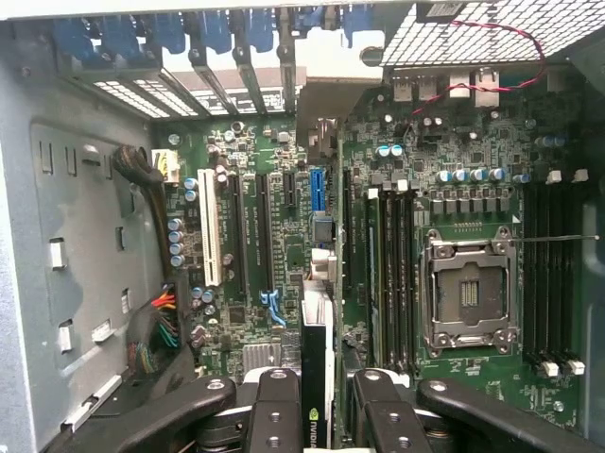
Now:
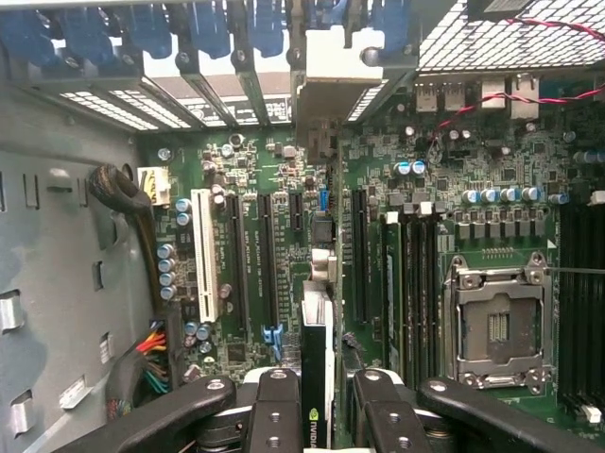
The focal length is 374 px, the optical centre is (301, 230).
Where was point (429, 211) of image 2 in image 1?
[405, 188]
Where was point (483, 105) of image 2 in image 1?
[450, 95]
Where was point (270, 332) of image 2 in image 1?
[267, 295]
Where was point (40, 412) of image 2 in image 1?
[78, 339]
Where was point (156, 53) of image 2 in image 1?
[173, 49]
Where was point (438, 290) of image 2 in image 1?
[415, 259]
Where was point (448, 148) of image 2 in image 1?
[423, 134]
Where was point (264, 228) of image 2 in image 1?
[261, 204]
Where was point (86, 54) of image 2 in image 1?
[118, 50]
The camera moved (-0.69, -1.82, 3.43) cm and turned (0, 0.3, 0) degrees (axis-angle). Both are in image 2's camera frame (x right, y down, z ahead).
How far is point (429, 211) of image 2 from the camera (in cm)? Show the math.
Match in image 1: (405, 188)
Lens distortion: small
Corrected for the turn = (405, 188) rotated by (0, -0.3, 0) degrees = (403, 188)
Parallax in x = 403 - 429 = -26 px
Pixels from centre = 403 - 301 = 102 px
Depth = (focal length · move right - pixels from centre · move ahead) / parallax = (374 · (-0.69) - 102 · 3.43) / (-26) = (-258.06 - 349.86) / (-26) = -607.92 / (-26) = 23.4 cm
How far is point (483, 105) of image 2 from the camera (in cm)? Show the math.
Match in image 1: (450, 95)
Lens distortion: small
Corrected for the turn = (450, 95) rotated by (0, -0.3, 0) degrees = (448, 95)
Parallax in x = 448 - 483 = -35 px
Pixels from centre = 448 - 301 = 147 px
Depth = (focal length · move right - pixels from centre · move ahead) / parallax = (374 · (-0.69) - 147 · 3.43) / (-35) = (-258.06 - 504.21) / (-35) = -762.27 / (-35) = 21.8 cm
